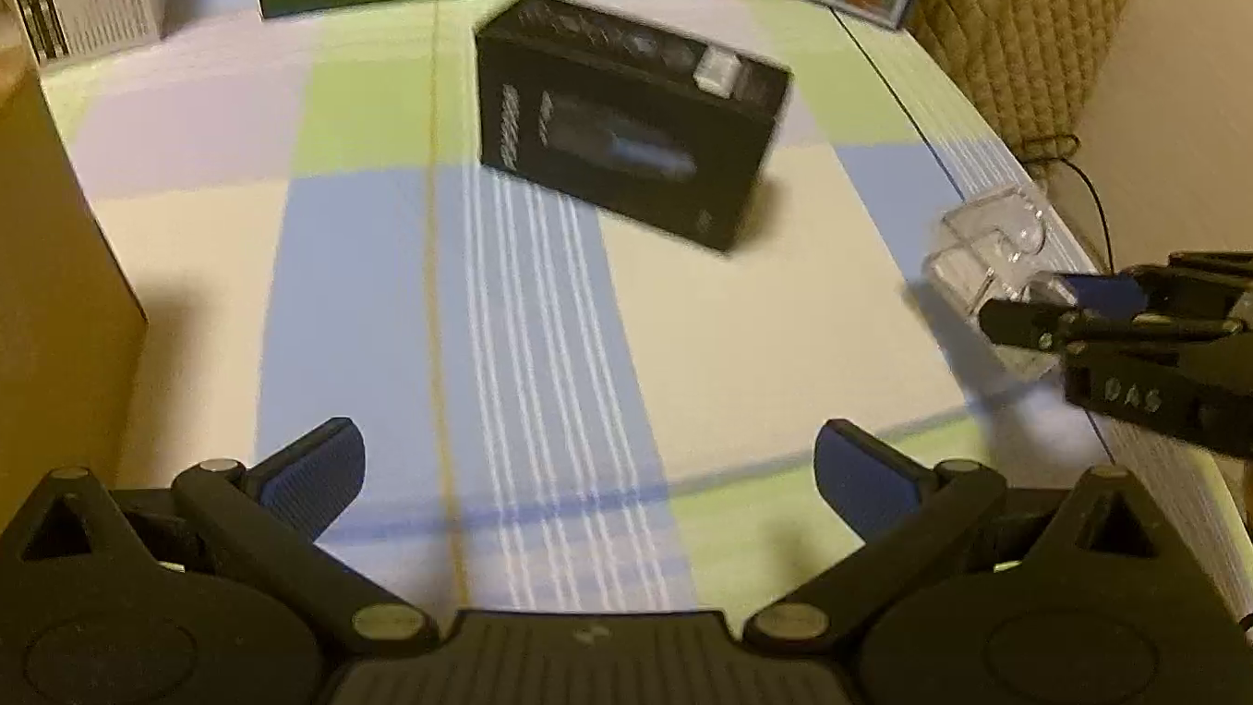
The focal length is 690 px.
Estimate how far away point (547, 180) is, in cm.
31.1
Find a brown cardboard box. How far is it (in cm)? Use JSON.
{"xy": [6, 315], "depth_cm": 13.8}
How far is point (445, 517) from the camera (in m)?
0.21
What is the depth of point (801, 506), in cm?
23.0
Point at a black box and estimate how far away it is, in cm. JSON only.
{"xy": [652, 123], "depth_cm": 27.0}
